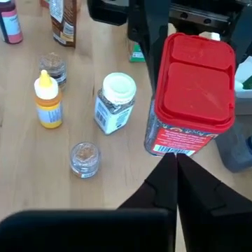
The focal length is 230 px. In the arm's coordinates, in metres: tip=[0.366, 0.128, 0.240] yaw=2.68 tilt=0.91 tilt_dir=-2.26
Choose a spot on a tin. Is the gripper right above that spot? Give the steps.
Tin: at (193, 91)
Going straight down, the gripper lands at: (113, 222)
Error right in the picture ≈ 0.012 m
Error up in the picture ≈ 0.044 m
Picture right, in the arm's axes = (cos(yaw), sin(yaw)) = (cos(2.68), sin(2.68)) = (-0.895, 0.445)
Picture up, in the arm's axes = (-sin(yaw), cos(yaw)) = (-0.445, -0.895)
Move = error right × picture right + error up × picture up = 0.012 × (-0.895, 0.445) + 0.044 × (-0.445, -0.895) = (-0.030, -0.034) m
Goal = tip + move = (0.366, 0.128) + (-0.030, -0.034) = (0.336, 0.094) m
Distance to move = √((-0.030)² + (-0.034)²) = 0.045 m
Lined up (within 0.02 m)? 0.045 ≥ 0.02, so no
